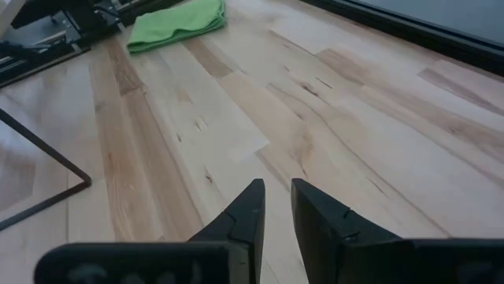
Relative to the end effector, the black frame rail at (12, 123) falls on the left.
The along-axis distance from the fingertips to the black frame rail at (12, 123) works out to 0.115 m.
